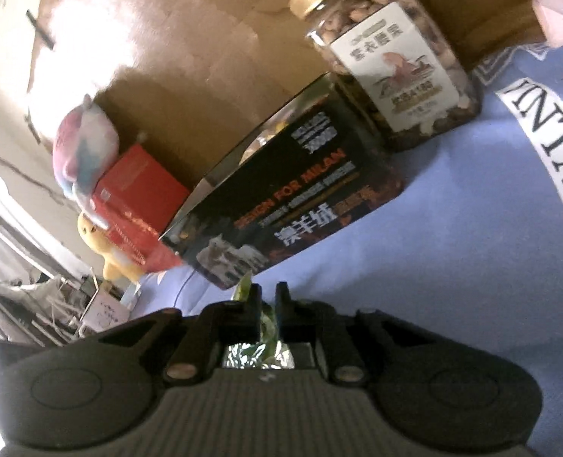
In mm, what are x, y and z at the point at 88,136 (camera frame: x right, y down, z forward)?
(-323, -155, 377)

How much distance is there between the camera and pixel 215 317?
80 millimetres

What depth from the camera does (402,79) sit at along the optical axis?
0.176 metres

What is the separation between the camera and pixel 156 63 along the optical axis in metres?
0.315

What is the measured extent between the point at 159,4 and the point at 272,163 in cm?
27.7

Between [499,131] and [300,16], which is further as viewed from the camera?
[300,16]

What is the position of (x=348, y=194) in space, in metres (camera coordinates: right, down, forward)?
(0.049, -0.024, 0.200)

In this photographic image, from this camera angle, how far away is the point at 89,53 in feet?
1.030

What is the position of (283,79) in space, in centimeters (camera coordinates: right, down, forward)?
(0.3, -17.6, 30.0)

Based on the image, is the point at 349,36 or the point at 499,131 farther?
the point at 349,36

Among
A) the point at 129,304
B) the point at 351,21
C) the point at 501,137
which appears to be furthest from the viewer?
the point at 129,304

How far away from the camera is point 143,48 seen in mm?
299

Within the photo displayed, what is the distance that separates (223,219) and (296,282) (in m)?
0.081

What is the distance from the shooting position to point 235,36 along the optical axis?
0.268m

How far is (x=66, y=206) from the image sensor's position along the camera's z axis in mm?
714

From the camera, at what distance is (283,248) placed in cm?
24.3

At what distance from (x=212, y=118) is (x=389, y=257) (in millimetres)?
320

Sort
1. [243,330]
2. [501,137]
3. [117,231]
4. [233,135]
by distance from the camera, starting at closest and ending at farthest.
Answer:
[243,330], [501,137], [233,135], [117,231]

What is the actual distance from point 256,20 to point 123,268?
593mm

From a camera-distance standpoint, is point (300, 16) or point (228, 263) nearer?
point (300, 16)

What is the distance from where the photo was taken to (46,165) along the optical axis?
2.055ft

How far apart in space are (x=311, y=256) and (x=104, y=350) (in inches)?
6.84

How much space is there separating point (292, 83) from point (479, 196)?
0.832ft
